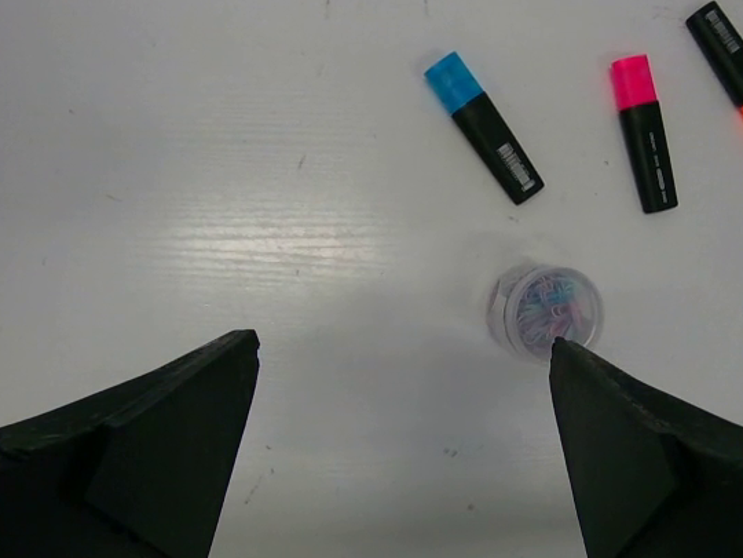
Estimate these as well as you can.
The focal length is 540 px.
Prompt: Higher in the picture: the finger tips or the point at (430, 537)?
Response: In the picture, the finger tips appear higher than the point at (430, 537).

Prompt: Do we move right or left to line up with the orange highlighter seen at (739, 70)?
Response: right

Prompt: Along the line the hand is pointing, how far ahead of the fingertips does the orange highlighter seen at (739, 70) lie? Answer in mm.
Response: 270 millimeters or so.

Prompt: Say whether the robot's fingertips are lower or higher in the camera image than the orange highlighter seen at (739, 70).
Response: In the camera image, the robot's fingertips appear lower than the orange highlighter seen at (739, 70).

